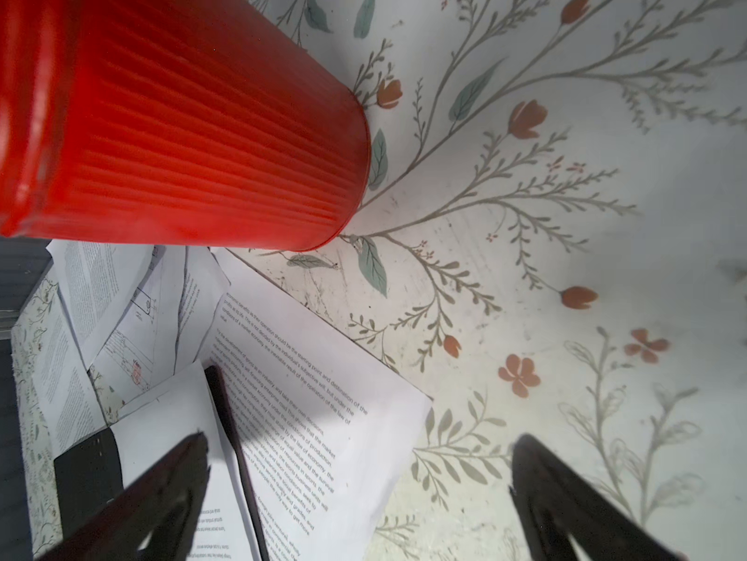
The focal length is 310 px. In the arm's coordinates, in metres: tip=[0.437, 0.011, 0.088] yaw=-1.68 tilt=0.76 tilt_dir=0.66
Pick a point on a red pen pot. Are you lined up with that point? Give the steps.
Red pen pot: at (126, 121)
Where the gripper would land if lowered straight down: (441, 387)
Error right in the image ≈ -0.048 m
Error up in the image ≈ 0.090 m
Image right, in the arm's axes = (cos(yaw), sin(yaw)) = (cos(-1.68), sin(-1.68)) = (-0.109, -0.994)
Image up, in the arm's axes = (-sin(yaw), cos(yaw)) = (0.994, -0.109)
Move = error right * image right + error up * image up = -0.048 * (-0.109, -0.994) + 0.090 * (0.994, -0.109) = (0.095, 0.038) m
Goal = tip + move = (0.437, 0.011) + (0.095, 0.038) = (0.532, 0.049) m
Length of the move = sqrt(0.095^2 + 0.038^2) = 0.102 m
Lined up (within 0.02 m)? 0.102 >= 0.02, so no
